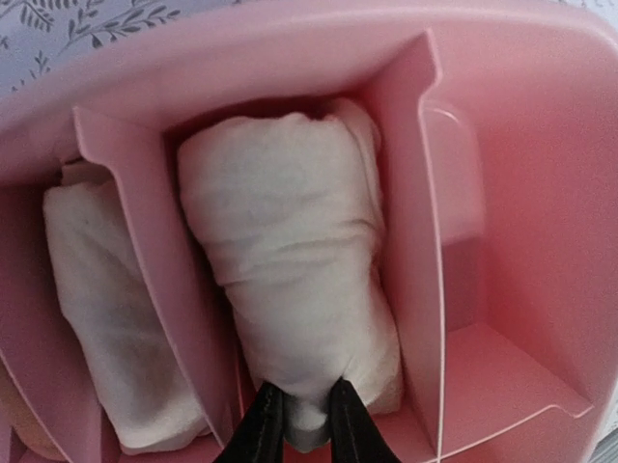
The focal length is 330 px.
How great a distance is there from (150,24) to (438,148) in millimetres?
131

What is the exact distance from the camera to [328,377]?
0.080 metres

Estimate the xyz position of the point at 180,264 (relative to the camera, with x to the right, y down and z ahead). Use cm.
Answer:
(-3.1, 0.9, 7.7)

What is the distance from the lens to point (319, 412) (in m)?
0.079

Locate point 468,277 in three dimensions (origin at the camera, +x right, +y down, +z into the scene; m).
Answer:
(0.076, 0.024, 0.141)

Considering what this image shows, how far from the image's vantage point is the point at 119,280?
8.0cm

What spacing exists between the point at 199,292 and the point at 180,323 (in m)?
0.014

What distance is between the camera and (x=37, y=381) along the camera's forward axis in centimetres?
7.1

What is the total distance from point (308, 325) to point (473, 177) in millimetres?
101

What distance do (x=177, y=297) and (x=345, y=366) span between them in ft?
0.150

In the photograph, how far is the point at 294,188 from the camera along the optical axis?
7.3 centimetres

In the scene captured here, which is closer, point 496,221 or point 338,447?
point 338,447

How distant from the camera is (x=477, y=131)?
0.127 metres

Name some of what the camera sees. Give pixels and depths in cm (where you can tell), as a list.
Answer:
- cream underwear roll (290,281): 7.7 cm
- pink divided plastic tray (406,193)

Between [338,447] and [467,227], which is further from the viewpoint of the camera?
[467,227]

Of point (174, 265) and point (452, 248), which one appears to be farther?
point (452, 248)

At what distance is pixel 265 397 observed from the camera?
0.075 m

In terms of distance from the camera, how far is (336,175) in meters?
0.074
